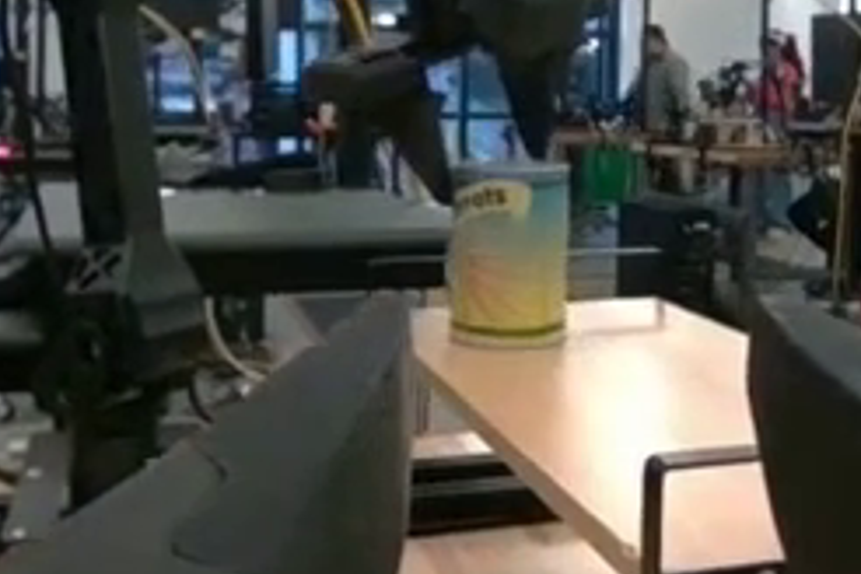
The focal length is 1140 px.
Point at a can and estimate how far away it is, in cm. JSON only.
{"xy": [509, 208], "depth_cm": 62.8}
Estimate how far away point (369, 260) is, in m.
1.133
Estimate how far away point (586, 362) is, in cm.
59.3
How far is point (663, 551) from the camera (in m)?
0.342
